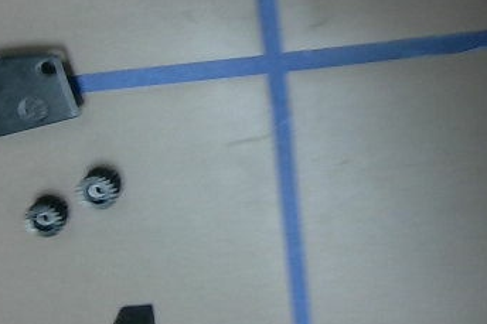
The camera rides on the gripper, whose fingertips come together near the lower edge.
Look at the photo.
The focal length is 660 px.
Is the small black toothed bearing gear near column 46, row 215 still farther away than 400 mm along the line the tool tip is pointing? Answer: no
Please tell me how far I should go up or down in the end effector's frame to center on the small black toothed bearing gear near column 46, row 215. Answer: down by 37 mm
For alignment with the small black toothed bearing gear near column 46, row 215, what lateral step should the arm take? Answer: left by 143 mm
